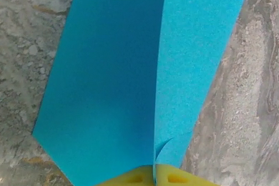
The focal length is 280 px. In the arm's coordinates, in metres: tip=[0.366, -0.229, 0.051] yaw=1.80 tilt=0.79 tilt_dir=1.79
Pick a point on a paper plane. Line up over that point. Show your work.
Paper plane: at (124, 46)
Spot straight below the gripper: (131, 164)
Gap right in the image ≈ 0.006 m (measured parallel to the ground, though from here the point appears left of the landing spot)
Gap up in the image ≈ 0.042 m
Image right, in the arm's axes = (cos(yaw), sin(yaw)) = (cos(1.80), sin(1.80)) = (-0.227, 0.974)
Image up, in the arm's axes = (-sin(yaw), cos(yaw)) = (-0.974, -0.227)
Move = gap right × image right + gap up × image up = 0.006 × (-0.227, 0.974) + 0.042 × (-0.974, -0.227) = (-0.042, -0.004) m
New position = tip + move = (0.366, -0.229) + (-0.042, -0.004) = (0.324, -0.233) m
Distance to move = √((-0.042)² + (-0.004)²) = 0.042 m
Lined up before the move (within 0.02 m)? 0.042 ≥ 0.02, so no
